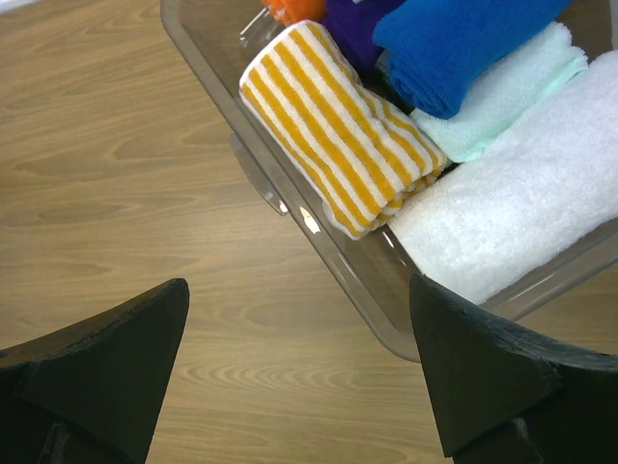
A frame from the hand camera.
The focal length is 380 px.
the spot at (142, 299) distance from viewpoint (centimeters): 11.6
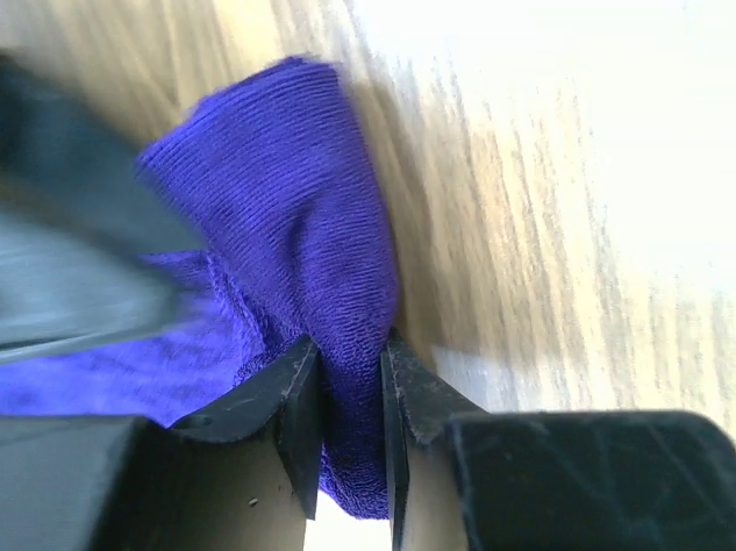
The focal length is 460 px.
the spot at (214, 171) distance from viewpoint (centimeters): 10.9
